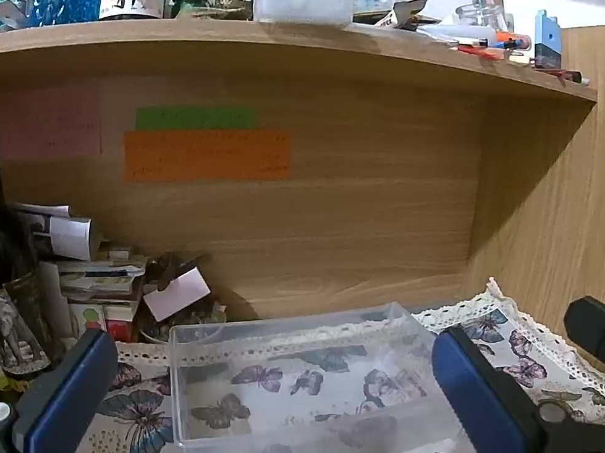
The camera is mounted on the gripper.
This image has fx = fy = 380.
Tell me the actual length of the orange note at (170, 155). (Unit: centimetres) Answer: Somewhere around 20.6 cm.
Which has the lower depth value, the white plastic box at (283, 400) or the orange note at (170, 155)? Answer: The white plastic box is nearer the lens.
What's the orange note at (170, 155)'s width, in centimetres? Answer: Around 6.1 cm across.
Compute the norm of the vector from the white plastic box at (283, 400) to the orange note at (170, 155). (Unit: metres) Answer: I get 0.310 m.
